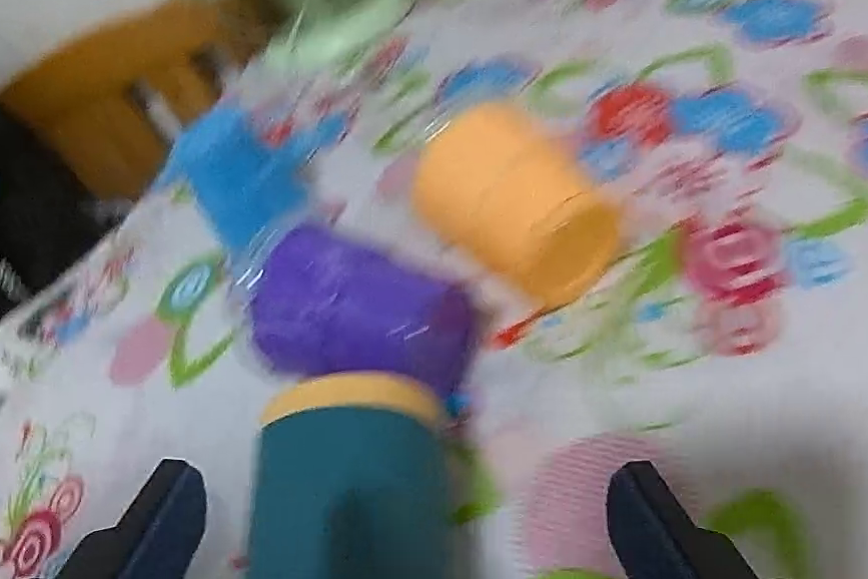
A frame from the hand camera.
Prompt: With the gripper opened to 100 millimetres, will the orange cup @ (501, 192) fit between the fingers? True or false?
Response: True.

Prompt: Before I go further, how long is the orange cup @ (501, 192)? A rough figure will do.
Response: 90 millimetres.

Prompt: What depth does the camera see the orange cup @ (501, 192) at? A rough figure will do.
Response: 233 millimetres.

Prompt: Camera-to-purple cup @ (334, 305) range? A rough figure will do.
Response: 224 millimetres.

